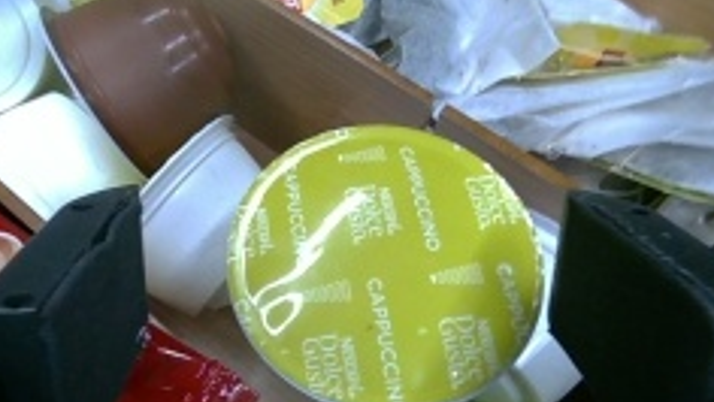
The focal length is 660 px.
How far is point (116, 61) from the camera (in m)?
0.144
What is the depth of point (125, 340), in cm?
8.6
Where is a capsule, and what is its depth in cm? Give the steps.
Position in the image: (382, 270)
Edge pixels: (228, 270), (540, 270)
Span in pixels = 540 − 228 = 312 px
Actual span ≈ 5.2 cm
Distance from the camera = focal length × actual span / span in pixels = 660 × 5.2 / 312 = 11.0 cm
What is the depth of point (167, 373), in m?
0.104
